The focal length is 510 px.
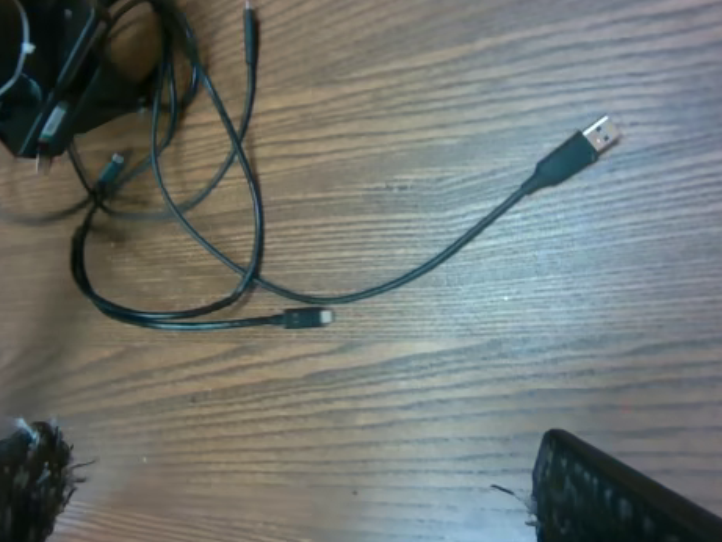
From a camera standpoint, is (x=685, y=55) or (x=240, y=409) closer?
(x=685, y=55)

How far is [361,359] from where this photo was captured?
0.988 feet

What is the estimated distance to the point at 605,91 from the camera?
0.860 ft

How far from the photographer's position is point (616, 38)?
262 mm

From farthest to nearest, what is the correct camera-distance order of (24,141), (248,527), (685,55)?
(248,527)
(24,141)
(685,55)

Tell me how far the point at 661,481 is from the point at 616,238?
11.4cm

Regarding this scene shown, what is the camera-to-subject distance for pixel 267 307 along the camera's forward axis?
12.79 inches

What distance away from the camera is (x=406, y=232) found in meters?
0.29

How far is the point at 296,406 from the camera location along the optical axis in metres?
0.31

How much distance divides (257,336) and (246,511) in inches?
4.49

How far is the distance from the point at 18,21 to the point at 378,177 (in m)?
0.21

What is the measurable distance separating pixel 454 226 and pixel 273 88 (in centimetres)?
15.2

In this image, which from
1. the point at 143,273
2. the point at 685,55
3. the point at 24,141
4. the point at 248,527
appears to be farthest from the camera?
the point at 143,273

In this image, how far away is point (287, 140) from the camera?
32.5 centimetres

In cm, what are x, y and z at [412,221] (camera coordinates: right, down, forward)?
(2.8, -2.8, 29.4)

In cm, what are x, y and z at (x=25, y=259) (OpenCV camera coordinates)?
(-29.1, -1.0, 41.1)

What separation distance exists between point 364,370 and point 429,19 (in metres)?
0.21

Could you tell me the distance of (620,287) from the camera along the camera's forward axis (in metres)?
0.26

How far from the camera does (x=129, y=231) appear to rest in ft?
1.21

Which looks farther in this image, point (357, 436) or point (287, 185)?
point (287, 185)

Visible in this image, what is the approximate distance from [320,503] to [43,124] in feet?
0.92

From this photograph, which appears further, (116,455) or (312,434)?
(116,455)

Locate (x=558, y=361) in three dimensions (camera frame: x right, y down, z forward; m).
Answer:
(0.097, 0.045, 0.265)
